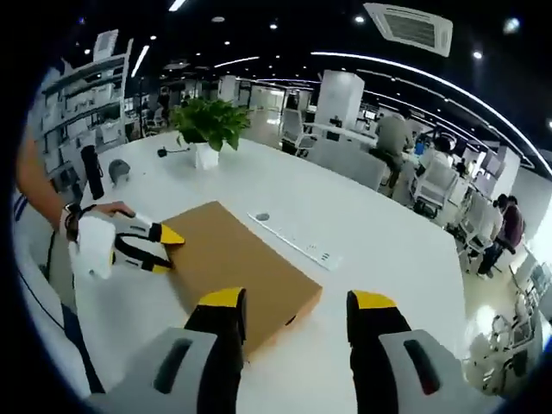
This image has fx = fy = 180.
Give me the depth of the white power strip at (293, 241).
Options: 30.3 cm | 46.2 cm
46.2 cm
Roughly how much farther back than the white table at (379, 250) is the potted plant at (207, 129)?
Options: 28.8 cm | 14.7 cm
14.7 cm
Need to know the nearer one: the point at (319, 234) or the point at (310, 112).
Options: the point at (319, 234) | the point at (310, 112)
the point at (319, 234)
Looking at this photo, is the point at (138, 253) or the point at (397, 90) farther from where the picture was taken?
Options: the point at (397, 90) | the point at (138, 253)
the point at (397, 90)
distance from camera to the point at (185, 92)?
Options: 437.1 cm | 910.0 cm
437.1 cm
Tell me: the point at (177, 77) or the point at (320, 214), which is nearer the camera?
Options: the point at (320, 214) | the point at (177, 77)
the point at (320, 214)
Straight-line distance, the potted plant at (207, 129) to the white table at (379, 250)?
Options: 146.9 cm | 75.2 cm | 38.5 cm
75.2 cm
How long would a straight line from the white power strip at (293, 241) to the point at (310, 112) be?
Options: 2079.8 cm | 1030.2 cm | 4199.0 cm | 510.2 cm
510.2 cm
